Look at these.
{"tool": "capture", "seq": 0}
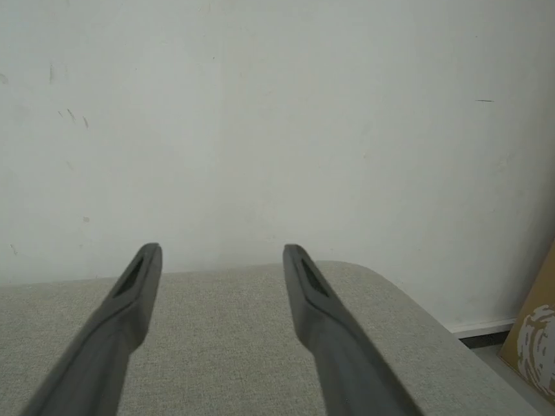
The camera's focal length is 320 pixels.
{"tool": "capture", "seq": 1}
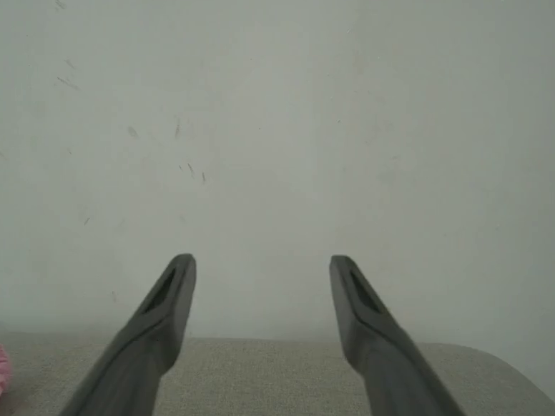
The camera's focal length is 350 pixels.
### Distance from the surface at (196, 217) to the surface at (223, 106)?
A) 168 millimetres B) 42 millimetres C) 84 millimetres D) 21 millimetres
A)

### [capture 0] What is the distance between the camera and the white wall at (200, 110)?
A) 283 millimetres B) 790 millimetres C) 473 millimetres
C)

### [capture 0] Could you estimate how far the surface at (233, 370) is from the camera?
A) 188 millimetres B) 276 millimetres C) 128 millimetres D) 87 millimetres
B)

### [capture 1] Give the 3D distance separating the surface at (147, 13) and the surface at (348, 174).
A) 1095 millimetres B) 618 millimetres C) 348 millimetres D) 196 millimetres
C)

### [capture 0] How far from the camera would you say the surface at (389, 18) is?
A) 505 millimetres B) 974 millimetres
A)

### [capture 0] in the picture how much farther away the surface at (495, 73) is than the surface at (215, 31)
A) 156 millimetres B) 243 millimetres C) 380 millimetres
A)

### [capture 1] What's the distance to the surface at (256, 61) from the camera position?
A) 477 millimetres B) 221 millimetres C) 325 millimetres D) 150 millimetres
A)

